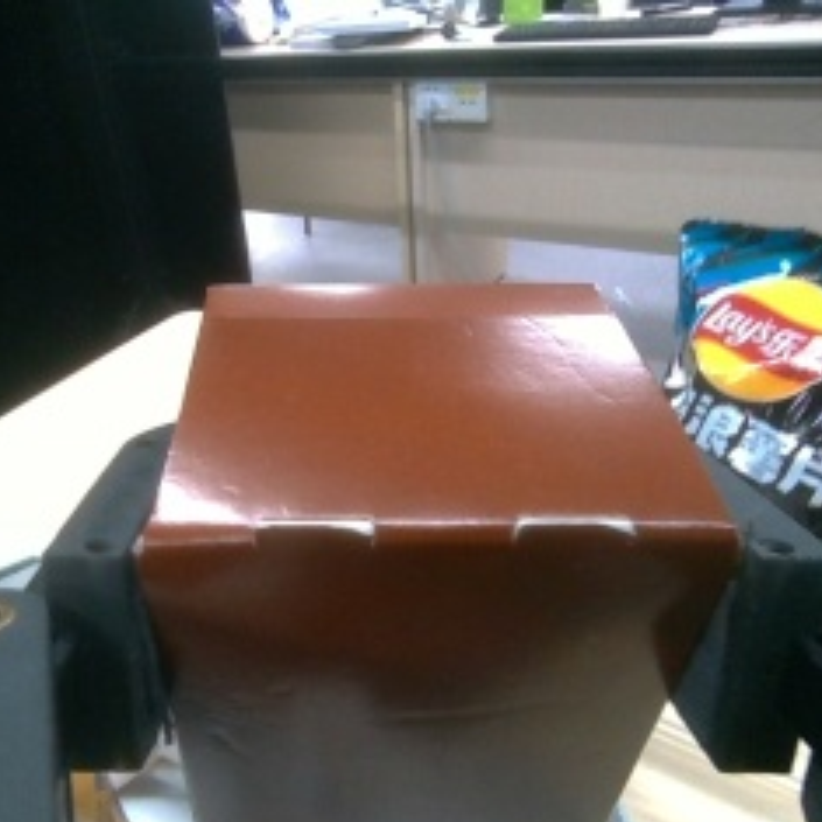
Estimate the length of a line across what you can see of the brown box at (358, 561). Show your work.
Real span ≈ 5.3 cm
Edge pixels: (141, 561), (732, 561)
Span in pixels = 732 - 141 = 591 px
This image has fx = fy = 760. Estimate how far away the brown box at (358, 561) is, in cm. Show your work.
Depth = focal length × real span / span in pixels = 760 × 5.3 / 591 = 6.8 cm
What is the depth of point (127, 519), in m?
0.076
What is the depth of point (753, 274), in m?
0.343
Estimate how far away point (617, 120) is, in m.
1.525
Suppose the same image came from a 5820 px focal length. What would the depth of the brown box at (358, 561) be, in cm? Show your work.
Depth = focal length × real span / span in pixels = 5820 × 5.3 / 591 = 52.2 cm
